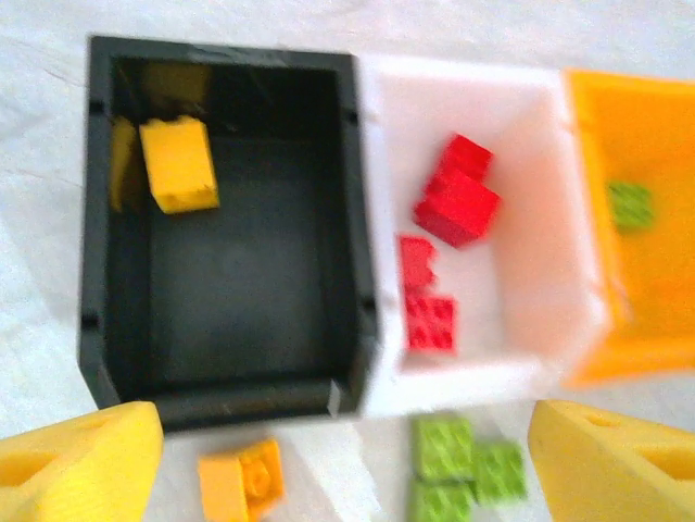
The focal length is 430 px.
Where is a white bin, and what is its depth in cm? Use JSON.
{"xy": [525, 285], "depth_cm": 26.3}
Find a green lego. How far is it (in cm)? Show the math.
Position in the image: (442, 448)
Edge pixels: (443, 417), (443, 481)
Span in the image = 481 − 417 = 64 px
Real span ≈ 3.5 cm
Depth = focal length × real span / span in the image = 430 × 3.5 / 64 = 23.5 cm
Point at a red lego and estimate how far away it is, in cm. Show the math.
Position in the image: (418, 250)
Edge pixels: (416, 236), (421, 289)
Span in the image = √((421 − 416)² + (289 − 236)²) = 53 px
Real span ≈ 3.1 cm
Depth = focal length × real span / span in the image = 430 × 3.1 / 53 = 25.2 cm
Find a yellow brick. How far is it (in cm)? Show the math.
Position in the image: (175, 146)
Edge pixels: (172, 122), (187, 210)
Span in the image = √((187 − 172)² + (210 − 122)²) = 89 px
Real span ≈ 4.8 cm
Depth = focal length × real span / span in the image = 430 × 4.8 / 89 = 23.2 cm
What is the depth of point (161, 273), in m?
0.243
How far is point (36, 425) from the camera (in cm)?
22.0
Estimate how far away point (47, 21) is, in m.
0.256
